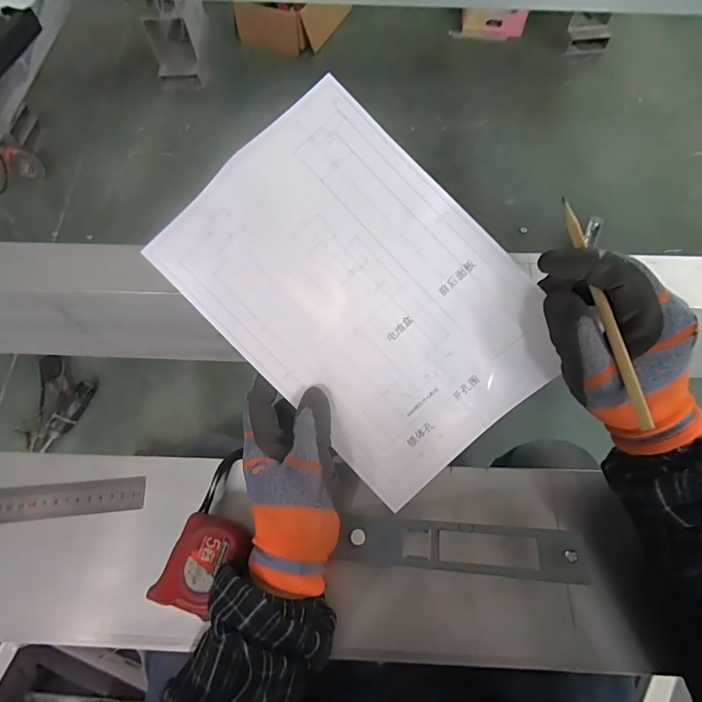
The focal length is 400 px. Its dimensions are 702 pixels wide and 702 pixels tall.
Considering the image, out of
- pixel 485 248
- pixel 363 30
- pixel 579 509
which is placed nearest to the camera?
pixel 485 248

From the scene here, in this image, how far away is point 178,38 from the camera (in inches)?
59.74

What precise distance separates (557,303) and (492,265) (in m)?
0.06

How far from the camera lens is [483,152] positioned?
1369 mm

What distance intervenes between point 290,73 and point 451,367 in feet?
5.41

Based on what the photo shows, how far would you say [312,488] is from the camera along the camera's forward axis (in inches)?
11.29

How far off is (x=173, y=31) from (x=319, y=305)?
177.4 cm

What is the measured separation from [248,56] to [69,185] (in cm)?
82.3

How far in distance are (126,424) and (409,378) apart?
0.92 metres

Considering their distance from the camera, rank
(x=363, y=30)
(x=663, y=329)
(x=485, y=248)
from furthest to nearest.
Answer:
(x=363, y=30) → (x=485, y=248) → (x=663, y=329)

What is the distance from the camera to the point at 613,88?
4.740ft

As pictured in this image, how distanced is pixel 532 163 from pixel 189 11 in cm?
127.8

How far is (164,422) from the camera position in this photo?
1006mm

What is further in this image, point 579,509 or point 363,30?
point 363,30

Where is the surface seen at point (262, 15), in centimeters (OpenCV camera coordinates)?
(-32.4, -123.2, 148.4)

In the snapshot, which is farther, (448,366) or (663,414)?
(448,366)

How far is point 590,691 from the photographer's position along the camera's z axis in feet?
1.15

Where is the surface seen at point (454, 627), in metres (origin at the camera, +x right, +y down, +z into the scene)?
(0.083, 0.223, 0.327)

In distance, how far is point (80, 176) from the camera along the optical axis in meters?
1.31

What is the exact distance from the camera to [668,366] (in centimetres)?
25.4

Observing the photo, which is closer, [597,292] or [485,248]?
[597,292]

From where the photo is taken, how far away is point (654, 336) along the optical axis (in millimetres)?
252

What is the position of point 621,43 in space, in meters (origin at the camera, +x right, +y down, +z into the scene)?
(0.931, -1.060, 1.394)
